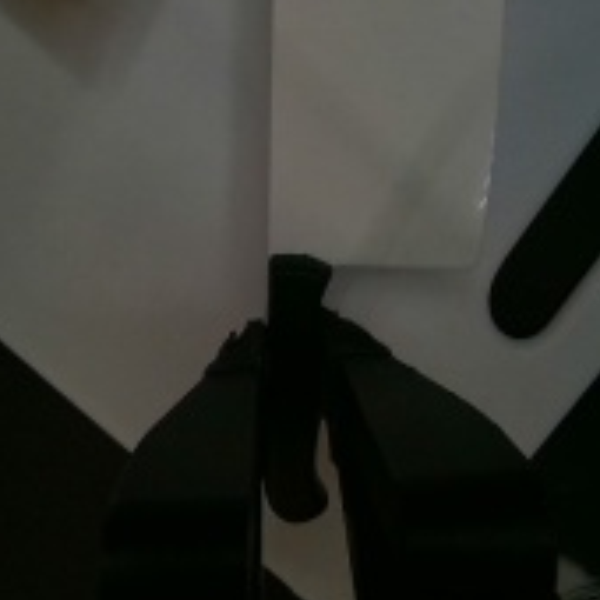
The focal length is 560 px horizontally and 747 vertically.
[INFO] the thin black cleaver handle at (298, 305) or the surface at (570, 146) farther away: the surface at (570, 146)
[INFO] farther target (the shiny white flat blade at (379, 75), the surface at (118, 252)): the surface at (118, 252)
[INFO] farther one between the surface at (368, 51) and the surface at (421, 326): the surface at (421, 326)
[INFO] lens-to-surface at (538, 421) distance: 18.5 centimetres
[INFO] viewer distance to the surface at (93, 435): 17.9 centimetres
